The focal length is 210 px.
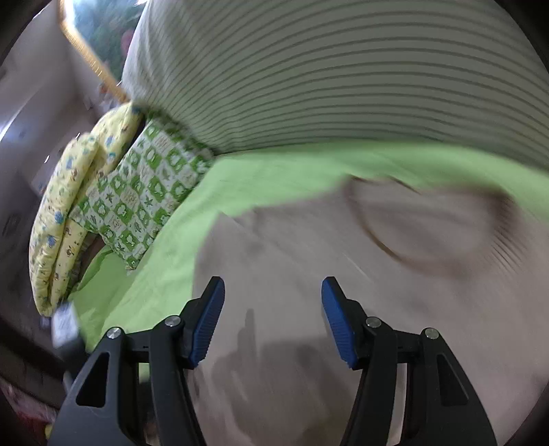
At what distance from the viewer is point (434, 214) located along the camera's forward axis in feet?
0.415

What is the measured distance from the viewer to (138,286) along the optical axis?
1.159ft

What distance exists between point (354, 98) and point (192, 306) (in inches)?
7.61

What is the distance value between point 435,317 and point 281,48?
0.240m

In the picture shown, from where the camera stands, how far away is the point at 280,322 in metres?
0.156

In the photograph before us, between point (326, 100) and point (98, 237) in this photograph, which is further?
point (98, 237)

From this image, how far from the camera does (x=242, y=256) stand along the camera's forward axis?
0.202 meters

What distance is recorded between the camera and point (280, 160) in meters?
0.253

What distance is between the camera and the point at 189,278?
261mm

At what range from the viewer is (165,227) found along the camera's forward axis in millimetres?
383

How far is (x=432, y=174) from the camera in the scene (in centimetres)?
13.2

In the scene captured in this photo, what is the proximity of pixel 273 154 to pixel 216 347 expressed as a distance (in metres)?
0.230

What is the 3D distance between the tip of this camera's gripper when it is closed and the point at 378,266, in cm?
7.8

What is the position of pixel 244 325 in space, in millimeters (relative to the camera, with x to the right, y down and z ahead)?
(-24, 80, 164)

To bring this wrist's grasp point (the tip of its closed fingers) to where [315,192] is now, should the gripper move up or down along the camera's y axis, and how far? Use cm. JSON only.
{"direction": "up", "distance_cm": 7.2}

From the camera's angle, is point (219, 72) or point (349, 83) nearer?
point (349, 83)

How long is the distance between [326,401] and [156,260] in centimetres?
35.7

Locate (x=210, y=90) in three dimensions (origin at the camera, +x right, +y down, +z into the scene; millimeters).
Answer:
(-81, -178, 222)

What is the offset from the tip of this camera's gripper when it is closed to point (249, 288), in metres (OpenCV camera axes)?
(-0.022, 0.015, 0.050)

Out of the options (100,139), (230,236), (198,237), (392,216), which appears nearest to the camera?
(392,216)

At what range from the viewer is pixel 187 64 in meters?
0.189

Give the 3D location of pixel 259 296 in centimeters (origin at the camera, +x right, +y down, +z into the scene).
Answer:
(-1.1, 5.7, 17.2)

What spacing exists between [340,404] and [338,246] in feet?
0.407

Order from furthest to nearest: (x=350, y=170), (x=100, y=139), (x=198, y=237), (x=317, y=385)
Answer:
(x=100, y=139), (x=198, y=237), (x=350, y=170), (x=317, y=385)

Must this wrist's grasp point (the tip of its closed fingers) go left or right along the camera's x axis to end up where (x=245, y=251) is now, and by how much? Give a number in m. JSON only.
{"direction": "left", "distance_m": 0.027}

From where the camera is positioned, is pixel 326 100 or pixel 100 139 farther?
pixel 100 139

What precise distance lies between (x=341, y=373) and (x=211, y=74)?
31.8 centimetres
